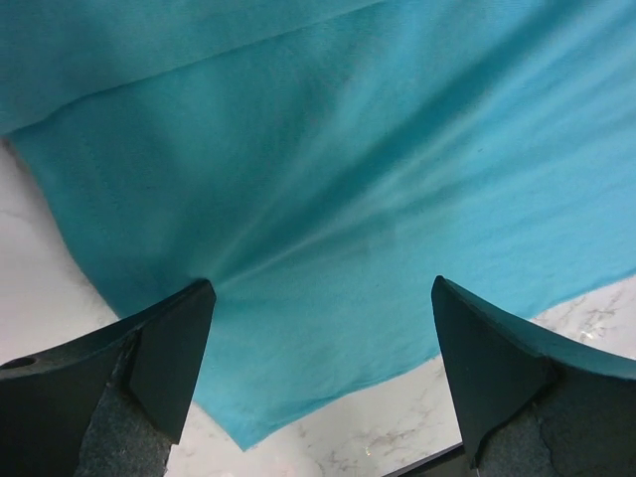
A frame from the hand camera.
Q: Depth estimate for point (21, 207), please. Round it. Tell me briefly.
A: 11 cm, roughly.
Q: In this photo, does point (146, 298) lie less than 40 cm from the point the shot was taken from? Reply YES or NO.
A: YES
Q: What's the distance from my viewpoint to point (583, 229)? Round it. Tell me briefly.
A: Close to 20 cm.
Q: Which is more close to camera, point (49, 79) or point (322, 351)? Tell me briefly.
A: Point (49, 79), it seems.
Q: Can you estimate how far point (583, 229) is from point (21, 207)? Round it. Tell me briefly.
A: ~24 cm
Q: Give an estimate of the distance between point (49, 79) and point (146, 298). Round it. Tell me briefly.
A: ~8 cm
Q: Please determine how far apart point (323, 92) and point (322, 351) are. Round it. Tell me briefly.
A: Around 13 cm.
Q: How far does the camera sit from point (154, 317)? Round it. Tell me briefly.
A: Approximately 10 cm.
